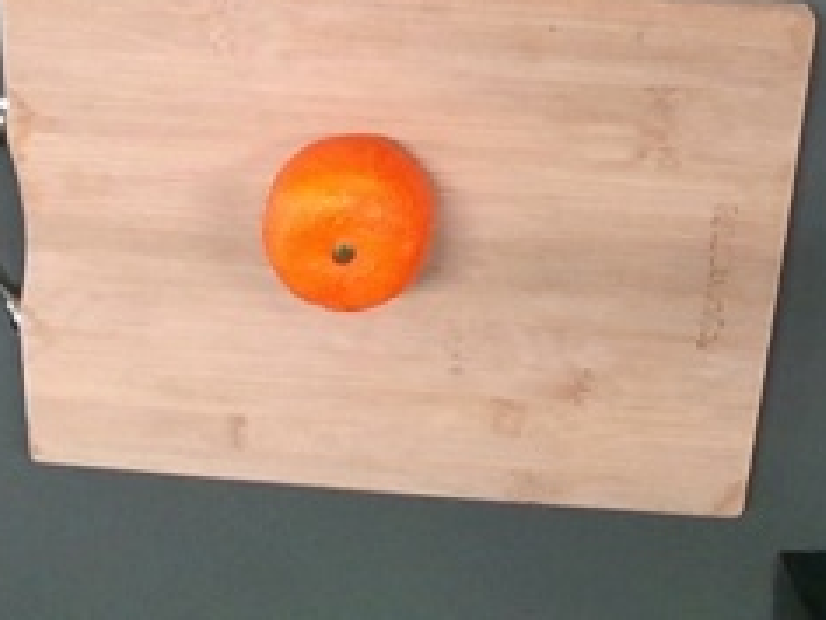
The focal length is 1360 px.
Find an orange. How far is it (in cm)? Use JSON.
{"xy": [355, 194], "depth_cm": 52.0}
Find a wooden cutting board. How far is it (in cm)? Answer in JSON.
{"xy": [572, 359], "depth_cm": 59.5}
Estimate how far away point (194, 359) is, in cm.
60.6
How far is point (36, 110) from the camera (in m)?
0.570
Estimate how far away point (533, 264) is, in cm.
58.0
